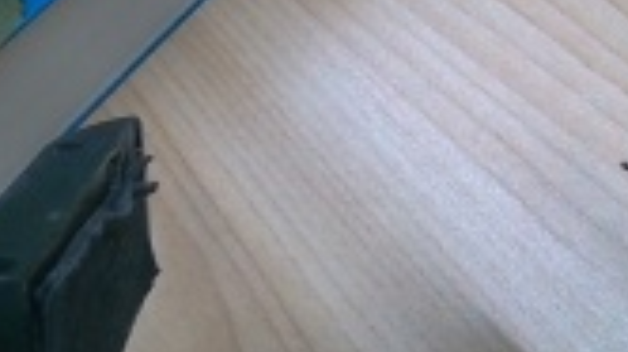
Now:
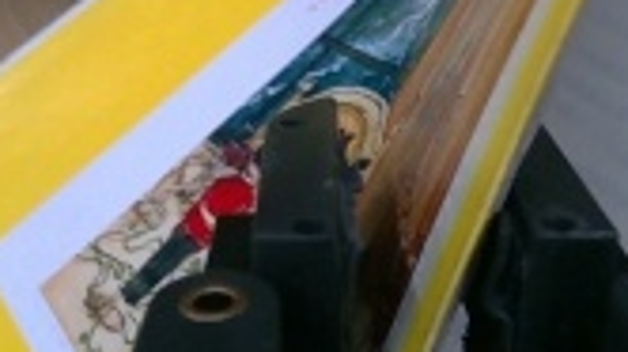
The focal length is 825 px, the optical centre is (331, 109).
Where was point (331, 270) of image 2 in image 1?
on the gripper
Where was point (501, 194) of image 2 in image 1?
on the gripper
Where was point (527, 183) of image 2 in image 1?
on the gripper
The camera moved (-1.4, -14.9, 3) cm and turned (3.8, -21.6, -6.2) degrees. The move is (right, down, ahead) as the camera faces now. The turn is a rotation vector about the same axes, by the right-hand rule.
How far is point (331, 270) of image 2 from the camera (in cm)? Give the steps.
In image 1: it moves with the camera, so can't triangulate
Estimated depth: about 7.3 cm
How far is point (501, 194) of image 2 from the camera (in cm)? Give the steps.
In image 1: it moves with the camera, so can't triangulate
Estimated depth: about 8.0 cm
